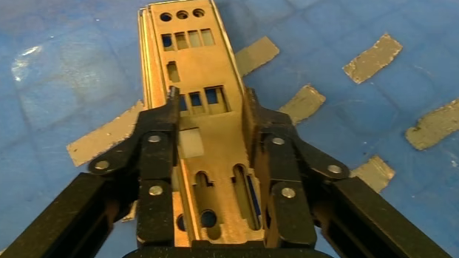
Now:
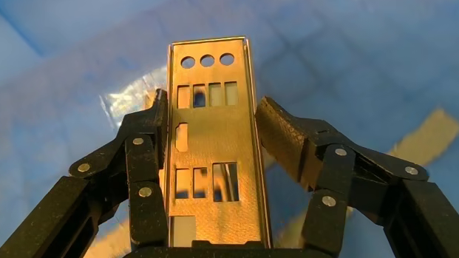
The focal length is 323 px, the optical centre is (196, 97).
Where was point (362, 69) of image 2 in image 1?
[328, 4]
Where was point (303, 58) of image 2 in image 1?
out of view
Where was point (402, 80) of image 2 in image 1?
[360, 13]
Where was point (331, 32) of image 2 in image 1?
out of view
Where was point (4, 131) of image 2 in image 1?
out of view
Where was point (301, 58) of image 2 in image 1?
out of view
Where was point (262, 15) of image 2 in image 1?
out of view
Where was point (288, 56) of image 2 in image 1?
out of view
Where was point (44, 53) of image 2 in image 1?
out of view
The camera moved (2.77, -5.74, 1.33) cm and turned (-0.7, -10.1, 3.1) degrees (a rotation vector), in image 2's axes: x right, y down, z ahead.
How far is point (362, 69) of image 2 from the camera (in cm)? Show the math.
Same point in image 1: (328, 4)
Lens distortion: small
Without the rotation = (328, 4) rotated by (0.7, 10.1, -3.1) degrees = (395, -19)
Shift in y = -19 - 69 = -88 px
Pixels from centre = -19 - 97 = -116 px
Depth = (focal length × move down - pixels from centre × move ahead) / shift = (323 × (-5.74) - (-116) × 1.33) / (-88) = (-1854.02 - (-154.28)) / (-88) = -1699.74 / (-88) = 19.3 cm
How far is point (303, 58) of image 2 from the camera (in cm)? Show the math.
Same point in image 1: out of view, so can't triangulate
Depth ≈ 20.5 cm
